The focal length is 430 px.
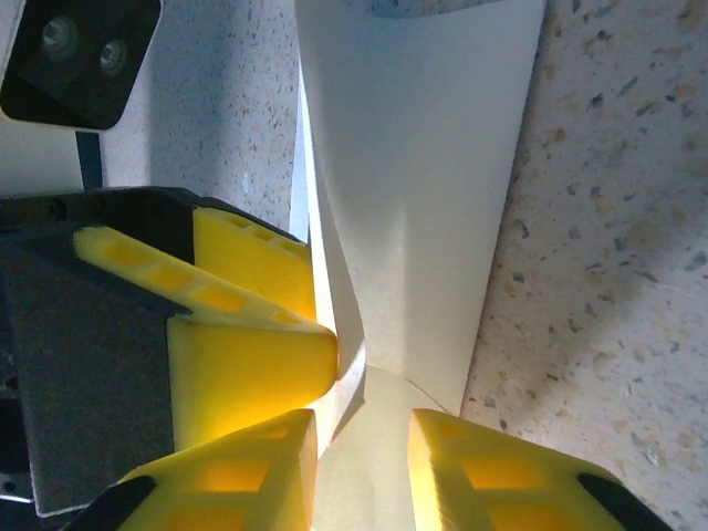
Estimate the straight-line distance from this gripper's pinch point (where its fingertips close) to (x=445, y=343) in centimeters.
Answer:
3.4

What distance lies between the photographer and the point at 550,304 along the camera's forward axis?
8.9 cm

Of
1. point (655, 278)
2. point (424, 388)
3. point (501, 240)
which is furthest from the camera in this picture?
point (424, 388)

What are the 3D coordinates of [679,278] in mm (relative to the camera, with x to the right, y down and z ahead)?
(53, 1, 70)

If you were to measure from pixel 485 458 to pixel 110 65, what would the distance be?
134mm

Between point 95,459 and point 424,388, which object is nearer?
point 95,459

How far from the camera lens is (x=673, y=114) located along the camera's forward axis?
68 mm

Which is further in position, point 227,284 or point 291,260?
point 291,260

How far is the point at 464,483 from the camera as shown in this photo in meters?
0.062

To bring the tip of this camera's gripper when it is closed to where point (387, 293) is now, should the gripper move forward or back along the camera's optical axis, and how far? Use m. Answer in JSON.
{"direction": "forward", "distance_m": 0.037}

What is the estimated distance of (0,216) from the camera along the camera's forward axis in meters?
0.100

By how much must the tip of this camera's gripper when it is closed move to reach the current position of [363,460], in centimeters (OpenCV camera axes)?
(0.1, 3.1, 5.6)

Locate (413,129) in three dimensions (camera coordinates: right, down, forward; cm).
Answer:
(1.5, -3.7, 11.4)

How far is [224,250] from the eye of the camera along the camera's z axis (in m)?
0.143

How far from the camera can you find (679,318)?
7.1 centimetres

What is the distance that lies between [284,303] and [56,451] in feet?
0.238

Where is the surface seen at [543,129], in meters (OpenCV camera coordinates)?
(0.037, -0.028, 0.086)

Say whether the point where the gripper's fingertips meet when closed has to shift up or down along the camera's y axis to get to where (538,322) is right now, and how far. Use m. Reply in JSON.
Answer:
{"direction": "up", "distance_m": 0.023}

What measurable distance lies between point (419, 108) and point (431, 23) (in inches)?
0.78

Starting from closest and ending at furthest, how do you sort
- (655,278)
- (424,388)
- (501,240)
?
1. (655,278)
2. (501,240)
3. (424,388)

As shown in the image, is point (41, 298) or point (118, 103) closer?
point (41, 298)

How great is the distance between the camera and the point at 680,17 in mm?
66

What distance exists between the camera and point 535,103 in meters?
0.086

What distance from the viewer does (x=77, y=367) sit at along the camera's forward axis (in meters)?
0.081

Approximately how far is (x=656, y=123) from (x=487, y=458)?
0.203 feet

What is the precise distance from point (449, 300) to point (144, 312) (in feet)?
0.230
